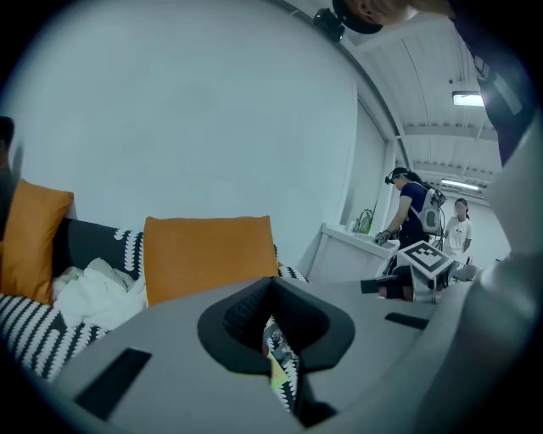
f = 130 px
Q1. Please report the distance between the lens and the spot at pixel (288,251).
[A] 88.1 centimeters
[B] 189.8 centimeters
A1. A

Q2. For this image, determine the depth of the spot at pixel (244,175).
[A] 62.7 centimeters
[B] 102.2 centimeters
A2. A

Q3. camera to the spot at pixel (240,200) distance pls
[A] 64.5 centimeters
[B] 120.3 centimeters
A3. A

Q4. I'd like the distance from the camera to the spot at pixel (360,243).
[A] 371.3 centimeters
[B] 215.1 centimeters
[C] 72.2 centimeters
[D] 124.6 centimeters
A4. C

